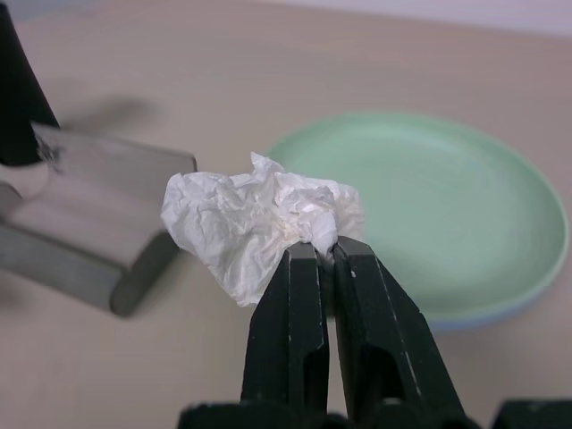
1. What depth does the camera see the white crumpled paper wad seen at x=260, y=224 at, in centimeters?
11.0 centimeters
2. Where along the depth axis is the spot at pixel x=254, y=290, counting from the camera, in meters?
0.107 meters
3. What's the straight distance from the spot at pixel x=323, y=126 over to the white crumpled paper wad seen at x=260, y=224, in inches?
8.2 inches
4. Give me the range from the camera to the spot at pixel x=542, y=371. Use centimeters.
17.2 centimeters
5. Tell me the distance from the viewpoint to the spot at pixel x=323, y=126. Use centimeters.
29.9 centimeters
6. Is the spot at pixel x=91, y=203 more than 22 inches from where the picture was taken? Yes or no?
No
